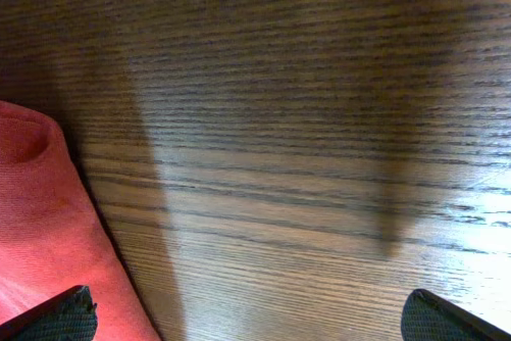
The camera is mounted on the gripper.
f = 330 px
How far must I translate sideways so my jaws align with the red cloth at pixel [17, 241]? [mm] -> left 91 millimeters
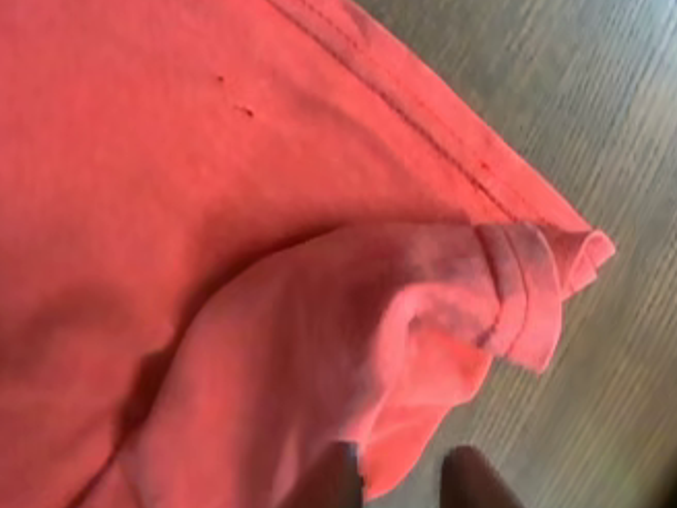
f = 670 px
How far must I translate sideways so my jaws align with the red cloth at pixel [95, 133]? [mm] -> left 90 millimeters
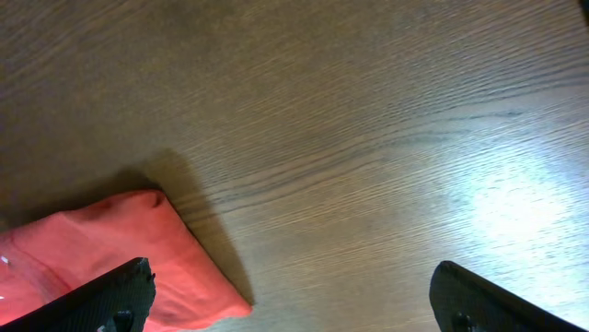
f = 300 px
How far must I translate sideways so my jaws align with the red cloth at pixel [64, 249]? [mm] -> left 221 millimeters
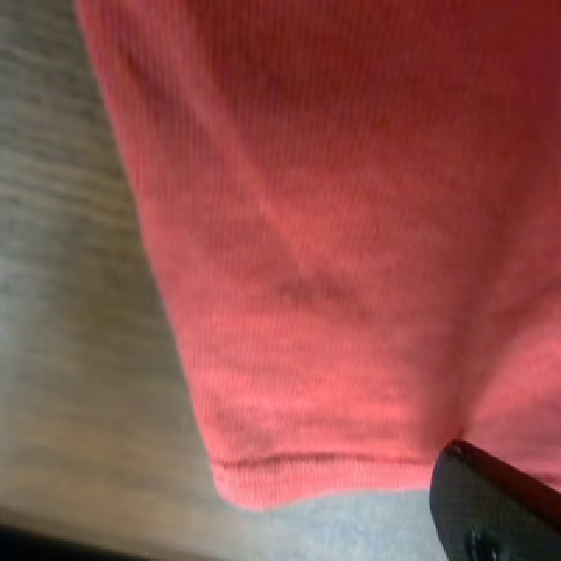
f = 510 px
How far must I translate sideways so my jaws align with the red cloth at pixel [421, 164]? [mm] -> right 26 millimeters
